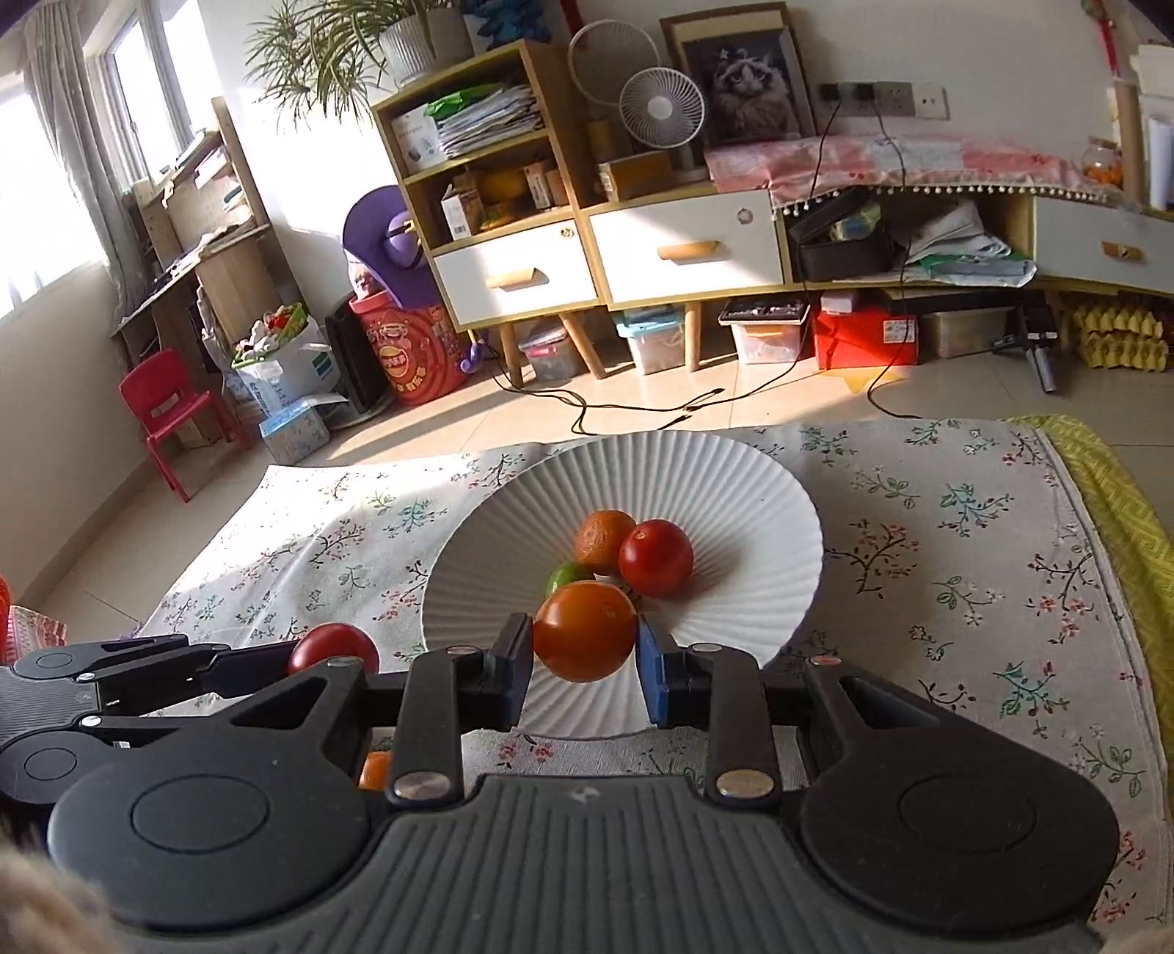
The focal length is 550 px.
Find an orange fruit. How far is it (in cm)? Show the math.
Position in the image: (601, 534)
Edges: (590, 569), (613, 510)
Size in pixels = √((613 - 590)² + (569 - 510)²) = 63 px
Actual size ≈ 3.5 cm
Depth = focal length × actual size / size in pixels = 550 × 3.5 / 63 = 30.6 cm
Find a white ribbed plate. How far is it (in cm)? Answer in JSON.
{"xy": [748, 518], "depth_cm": 28.5}
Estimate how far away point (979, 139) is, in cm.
70.3
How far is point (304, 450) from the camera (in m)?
1.46
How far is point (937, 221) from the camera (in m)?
0.80
